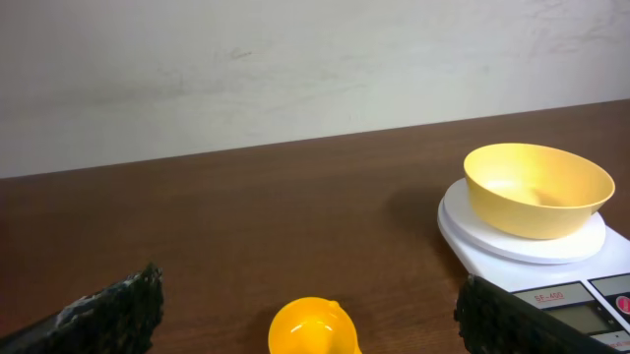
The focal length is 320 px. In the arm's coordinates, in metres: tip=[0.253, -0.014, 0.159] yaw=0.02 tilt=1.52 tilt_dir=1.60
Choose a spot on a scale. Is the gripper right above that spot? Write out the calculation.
Scale: pixel (565, 273)
Where the gripper would land: below the image
Offset right in the image ~ 0.199 m
Offset up in the image ~ 0.129 m
Image right, in the arm's axes = (cos(yaw), sin(yaw)) = (cos(0.02), sin(0.02)) = (1.000, 0.020)
Image up, in the arm's axes = (-sin(yaw), cos(yaw)) = (-0.020, 1.000)
Move = offset right * image right + offset up * image up = 0.199 * (1.000, 0.020) + 0.129 * (-0.020, 1.000) = (0.196, 0.133) m
Target = tip + move = (0.253, -0.014) + (0.196, 0.133) = (0.449, 0.119) m
Distance to move = sqrt(0.196**2 + 0.133**2) = 0.237 m
Lined up (within 0.02 m)? 0.237 >= 0.02, so no
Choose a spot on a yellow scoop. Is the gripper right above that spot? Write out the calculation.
Yellow scoop: pixel (311, 329)
Where the gripper would land: below the image
Offset right in the image ~ -0.018 m
Offset up in the image ~ 0.094 m
Image right, in the arm's axes = (cos(yaw), sin(yaw)) = (cos(0.02), sin(0.02)) = (1.000, 0.020)
Image up, in the arm's axes = (-sin(yaw), cos(yaw)) = (-0.020, 1.000)
Move = offset right * image right + offset up * image up = -0.018 * (1.000, 0.020) + 0.094 * (-0.020, 1.000) = (-0.020, 0.094) m
Target = tip + move = (0.253, -0.014) + (-0.020, 0.094) = (0.233, 0.080) m
Distance to move = sqrt((-0.020)**2 + 0.094**2) = 0.096 m
Lined up (within 0.02 m)? 0.096 >= 0.02, so no
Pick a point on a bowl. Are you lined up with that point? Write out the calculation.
Bowl: pixel (538, 188)
Where the gripper would land: below the image
Offset right in the image ~ 0.230 m
Offset up in the image ~ 0.228 m
Image right, in the arm's axes = (cos(yaw), sin(yaw)) = (cos(0.02), sin(0.02)) = (1.000, 0.020)
Image up, in the arm's axes = (-sin(yaw), cos(yaw)) = (-0.020, 1.000)
Move = offset right * image right + offset up * image up = 0.230 * (1.000, 0.020) + 0.228 * (-0.020, 1.000) = (0.225, 0.233) m
Target = tip + move = (0.253, -0.014) + (0.225, 0.233) = (0.478, 0.219) m
Distance to move = sqrt(0.225**2 + 0.233**2) = 0.324 m
Lined up (within 0.02 m)? 0.324 >= 0.02, so no
